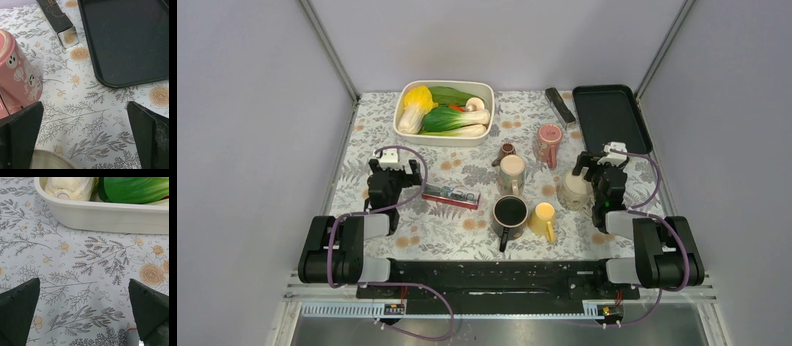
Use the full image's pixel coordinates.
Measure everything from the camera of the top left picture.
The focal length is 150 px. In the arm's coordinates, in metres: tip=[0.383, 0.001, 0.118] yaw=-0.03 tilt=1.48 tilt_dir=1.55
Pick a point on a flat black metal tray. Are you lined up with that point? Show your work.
Flat black metal tray: at (146, 42)
Where the gripper would land if it went straight down: (92, 136)
Offset right in the picture ≈ 0.124 m
Offset up in the picture ≈ 0.197 m
Picture right, in the arm's axes = (cos(yaw), sin(yaw)) = (cos(-0.03), sin(-0.03)) = (1.000, -0.030)
Picture up, in the arm's axes = (-sin(yaw), cos(yaw)) = (0.030, 1.000)
Move = offset right × picture right + offset up × picture up = 0.124 × (1.000, -0.030) + 0.197 × (0.030, 1.000) = (0.130, 0.193) m
Target = tip + move = (0.383, 0.001) + (0.130, 0.193) = (0.513, 0.194) m
Distance to move = √(0.130² + 0.193²) = 0.233 m
Lined up (within 0.02 m)? 0.233 ≥ 0.02, so no
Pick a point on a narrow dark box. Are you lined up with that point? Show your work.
Narrow dark box: at (58, 21)
Where the gripper would land if it went straight down: (92, 136)
Offset right in the picture ≈ -0.062 m
Offset up in the picture ≈ 0.226 m
Picture right, in the arm's axes = (cos(yaw), sin(yaw)) = (cos(-0.03), sin(-0.03)) = (1.000, -0.030)
Picture up, in the arm's axes = (-sin(yaw), cos(yaw)) = (0.030, 1.000)
Move = offset right × picture right + offset up × picture up = -0.062 × (1.000, -0.030) + 0.226 × (0.030, 1.000) = (-0.055, 0.228) m
Target = tip + move = (0.383, 0.001) + (-0.055, 0.228) = (0.328, 0.229) m
Distance to move = √((-0.055)² + 0.228²) = 0.235 m
Lined up (within 0.02 m)? 0.235 ≥ 0.02, so no
